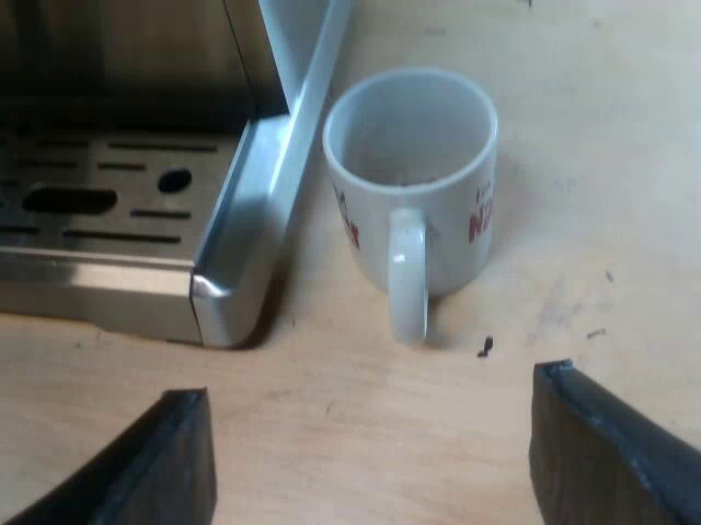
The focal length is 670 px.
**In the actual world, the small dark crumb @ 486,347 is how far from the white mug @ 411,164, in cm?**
~11.0 cm.

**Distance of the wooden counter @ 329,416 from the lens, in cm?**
~34.1 cm.

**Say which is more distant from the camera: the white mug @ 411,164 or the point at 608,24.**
The point at 608,24.

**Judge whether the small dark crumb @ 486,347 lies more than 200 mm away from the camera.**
Yes.

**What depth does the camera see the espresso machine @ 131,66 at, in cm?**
~37.9 cm.

